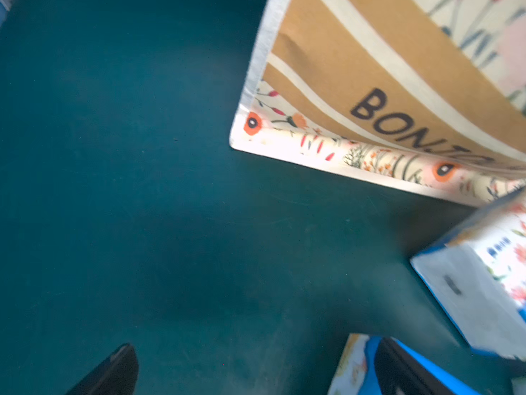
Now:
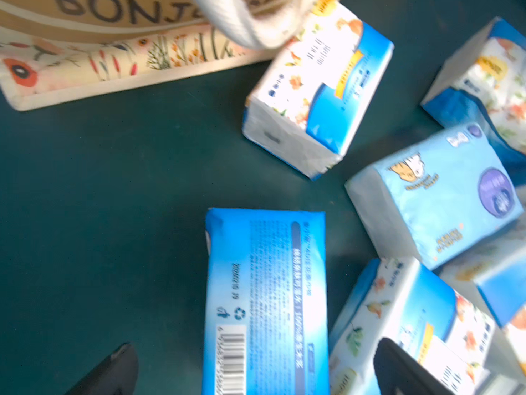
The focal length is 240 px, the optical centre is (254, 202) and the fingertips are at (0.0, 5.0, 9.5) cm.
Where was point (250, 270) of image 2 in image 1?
out of view
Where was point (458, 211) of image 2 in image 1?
out of view
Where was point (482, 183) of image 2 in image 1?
out of view
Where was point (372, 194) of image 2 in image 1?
out of view
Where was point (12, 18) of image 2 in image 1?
[301, 98]
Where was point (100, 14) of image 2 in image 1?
[379, 126]
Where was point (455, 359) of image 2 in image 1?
out of view
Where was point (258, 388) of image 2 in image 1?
out of view
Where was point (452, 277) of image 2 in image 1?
out of view
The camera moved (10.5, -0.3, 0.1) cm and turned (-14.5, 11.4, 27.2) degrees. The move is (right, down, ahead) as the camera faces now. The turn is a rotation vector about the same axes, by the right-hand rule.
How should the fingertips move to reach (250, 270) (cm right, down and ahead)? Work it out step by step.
In image 1: out of view, so can't triangulate
Estimated depth ≈ 16.5 cm
Right of the camera ≈ -0.3 cm
Down from the camera ≈ 4.4 cm
From the fingertips = (right, down, depth) - fingertips = (-0.3, 4.4, 16.5) - (0.0, 5.0, 9.5) = (-0.3, -0.6, 7.0) cm
Between the fingers? no
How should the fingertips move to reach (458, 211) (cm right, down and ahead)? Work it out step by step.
In image 1: out of view, so can't triangulate
Estimated depth ≈ 21.5 cm
Right of the camera = (x - centre x) · depth / focal length = (458 - 254) · 21.5 / 240 = 18.3 cm
Down from the camera = (y - centre y) · depth / focal length = (211 - 202) · 21.5 / 240 = 0.8 cm
From the fingertips = (right, down, depth) - fingertips = (18.3, 0.8, 21.5) - (0.0, 5.0, 9.5) = (18.3, -4.2, 12.0) cm
Between the fingers? no
